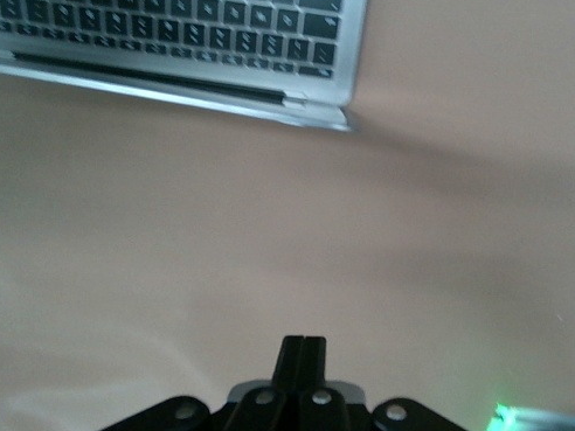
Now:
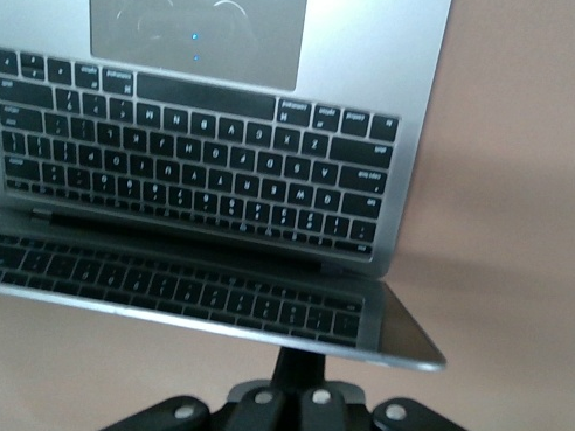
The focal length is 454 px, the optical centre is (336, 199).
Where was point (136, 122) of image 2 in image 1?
out of view
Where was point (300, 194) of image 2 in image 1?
[261, 16]
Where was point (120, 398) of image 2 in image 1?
[97, 258]
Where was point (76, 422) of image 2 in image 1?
[55, 286]
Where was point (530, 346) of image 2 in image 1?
[490, 175]
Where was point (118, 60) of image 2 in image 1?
out of view
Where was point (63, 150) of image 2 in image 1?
out of view
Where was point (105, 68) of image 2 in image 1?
out of view
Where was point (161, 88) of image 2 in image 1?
out of view
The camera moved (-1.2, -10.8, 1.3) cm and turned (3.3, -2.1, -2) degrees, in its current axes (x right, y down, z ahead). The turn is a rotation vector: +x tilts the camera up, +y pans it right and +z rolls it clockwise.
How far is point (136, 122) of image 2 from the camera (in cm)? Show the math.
Same point in image 1: out of view, so can't triangulate
Depth ≈ 30.5 cm
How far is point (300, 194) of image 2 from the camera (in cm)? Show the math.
Same point in image 1: (261, 16)
Lens distortion: small
With the camera's turn undone = (261, 16) rotated by (-3.3, 2.1, 2) degrees = (285, 44)
Parallax in y = 44 - 194 = -150 px
Pixels from centre = 44 - 199 = -155 px
Depth = (focal length × move down - pixels from centre × move ahead) / parallax = (454 × (-10.8) - (-155) × 1.3) / (-150) = (-4903.2 - (-201.5)) / (-150) = -4701.7 / (-150) = 31.3 cm
